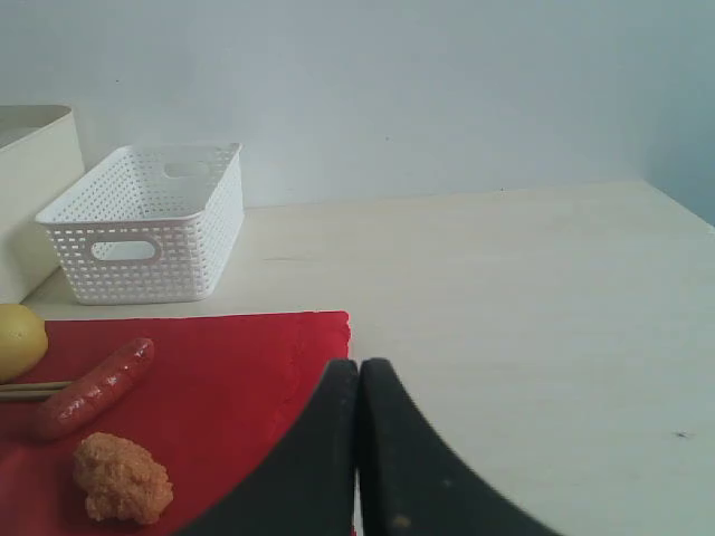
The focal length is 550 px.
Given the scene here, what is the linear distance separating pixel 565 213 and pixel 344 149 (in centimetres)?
27.3

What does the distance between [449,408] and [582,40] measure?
0.466 meters

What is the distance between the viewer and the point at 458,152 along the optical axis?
0.686 meters

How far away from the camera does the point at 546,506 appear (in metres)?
0.315

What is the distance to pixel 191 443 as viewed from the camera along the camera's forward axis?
35.8 cm

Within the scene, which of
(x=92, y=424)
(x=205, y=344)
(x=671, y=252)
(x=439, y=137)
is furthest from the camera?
(x=439, y=137)

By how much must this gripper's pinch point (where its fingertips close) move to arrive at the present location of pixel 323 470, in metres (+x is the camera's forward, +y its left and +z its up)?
(-0.045, 0.006, 0.003)

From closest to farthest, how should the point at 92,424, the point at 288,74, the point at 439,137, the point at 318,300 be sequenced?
the point at 92,424, the point at 318,300, the point at 288,74, the point at 439,137

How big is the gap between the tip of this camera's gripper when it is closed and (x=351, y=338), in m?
0.336

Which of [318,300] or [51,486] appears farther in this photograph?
[318,300]

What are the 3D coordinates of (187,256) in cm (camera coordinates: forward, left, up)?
(48.7, 14.8, -0.9)

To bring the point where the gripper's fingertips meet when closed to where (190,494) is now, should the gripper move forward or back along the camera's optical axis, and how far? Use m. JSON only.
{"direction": "forward", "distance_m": 0.206}

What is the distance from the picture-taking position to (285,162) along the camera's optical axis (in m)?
0.678

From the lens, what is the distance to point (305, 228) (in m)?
0.639

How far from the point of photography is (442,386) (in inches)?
15.82

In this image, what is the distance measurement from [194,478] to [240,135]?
0.425m

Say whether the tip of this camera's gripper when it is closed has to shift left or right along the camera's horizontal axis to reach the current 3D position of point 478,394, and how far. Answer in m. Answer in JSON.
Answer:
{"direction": "right", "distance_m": 0.087}

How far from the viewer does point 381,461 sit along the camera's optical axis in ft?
0.255

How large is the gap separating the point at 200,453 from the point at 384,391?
0.291 m

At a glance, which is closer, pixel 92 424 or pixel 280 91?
pixel 92 424

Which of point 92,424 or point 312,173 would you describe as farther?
point 312,173

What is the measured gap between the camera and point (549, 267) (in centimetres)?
54.3

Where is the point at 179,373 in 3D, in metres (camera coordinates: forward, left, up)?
(0.414, 0.132, -0.095)

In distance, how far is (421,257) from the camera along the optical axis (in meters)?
0.570

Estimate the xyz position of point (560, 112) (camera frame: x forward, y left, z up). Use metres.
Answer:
(0.669, -0.248, 0.162)

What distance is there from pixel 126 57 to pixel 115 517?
48.1cm

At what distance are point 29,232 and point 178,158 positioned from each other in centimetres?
19.1
